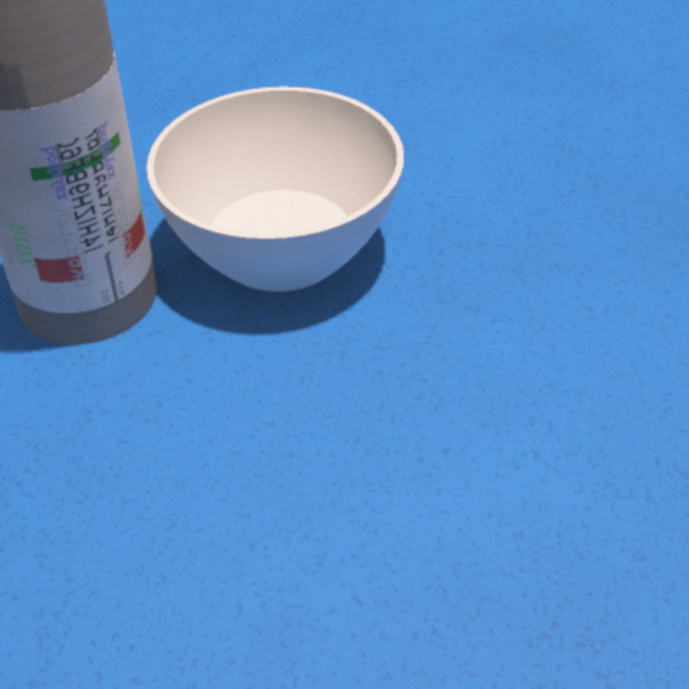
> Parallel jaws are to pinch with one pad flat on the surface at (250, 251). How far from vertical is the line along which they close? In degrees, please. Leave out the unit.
77
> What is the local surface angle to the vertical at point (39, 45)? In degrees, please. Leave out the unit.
20
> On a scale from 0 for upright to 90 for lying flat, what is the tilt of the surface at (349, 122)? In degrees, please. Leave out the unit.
14
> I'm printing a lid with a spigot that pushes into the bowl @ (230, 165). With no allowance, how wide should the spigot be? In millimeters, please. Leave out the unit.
83
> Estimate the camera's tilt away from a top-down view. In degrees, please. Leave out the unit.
44
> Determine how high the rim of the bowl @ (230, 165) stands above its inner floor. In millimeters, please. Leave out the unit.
34
